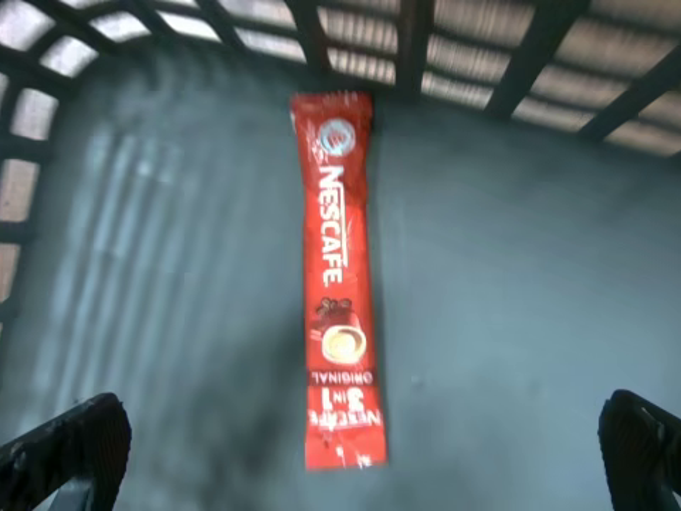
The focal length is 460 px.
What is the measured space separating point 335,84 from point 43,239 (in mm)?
146

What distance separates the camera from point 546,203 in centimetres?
18.8

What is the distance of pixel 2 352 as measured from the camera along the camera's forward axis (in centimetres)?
21.4

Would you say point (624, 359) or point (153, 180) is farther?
point (153, 180)

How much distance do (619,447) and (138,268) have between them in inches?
7.77

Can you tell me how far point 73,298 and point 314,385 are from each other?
0.119 meters

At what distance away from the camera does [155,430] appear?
0.213 meters

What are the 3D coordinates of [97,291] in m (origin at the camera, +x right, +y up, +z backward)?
(-0.111, -0.017, -0.217)

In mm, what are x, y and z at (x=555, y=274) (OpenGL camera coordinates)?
(91, -8, -189)

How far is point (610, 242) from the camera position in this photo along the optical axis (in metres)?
0.185

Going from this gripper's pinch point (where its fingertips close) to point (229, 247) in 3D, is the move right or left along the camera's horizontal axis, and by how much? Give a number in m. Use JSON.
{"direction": "left", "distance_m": 0.054}

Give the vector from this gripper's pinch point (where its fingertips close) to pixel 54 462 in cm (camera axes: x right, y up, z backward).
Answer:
(-4.9, 0.2, 2.1)

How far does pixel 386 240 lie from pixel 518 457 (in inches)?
4.24

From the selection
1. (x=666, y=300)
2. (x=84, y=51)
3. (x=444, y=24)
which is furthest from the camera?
(x=84, y=51)

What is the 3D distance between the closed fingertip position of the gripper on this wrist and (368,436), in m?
0.106

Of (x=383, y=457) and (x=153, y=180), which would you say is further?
(x=153, y=180)

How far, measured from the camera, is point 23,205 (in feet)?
0.661

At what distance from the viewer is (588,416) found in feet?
0.610

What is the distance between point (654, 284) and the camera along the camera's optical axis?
0.183 metres

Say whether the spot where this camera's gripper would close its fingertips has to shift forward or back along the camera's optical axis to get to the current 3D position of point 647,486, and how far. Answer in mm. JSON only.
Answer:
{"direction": "back", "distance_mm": 21}

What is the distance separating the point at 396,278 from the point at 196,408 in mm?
107

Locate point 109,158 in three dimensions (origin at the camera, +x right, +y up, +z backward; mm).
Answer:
(-104, 44, -213)

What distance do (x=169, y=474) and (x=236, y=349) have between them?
0.213 ft

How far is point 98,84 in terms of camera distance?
0.206 metres

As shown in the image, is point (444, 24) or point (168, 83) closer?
point (444, 24)

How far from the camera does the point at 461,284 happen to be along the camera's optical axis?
0.194m

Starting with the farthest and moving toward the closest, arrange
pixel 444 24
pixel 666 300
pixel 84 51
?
pixel 84 51 → pixel 666 300 → pixel 444 24
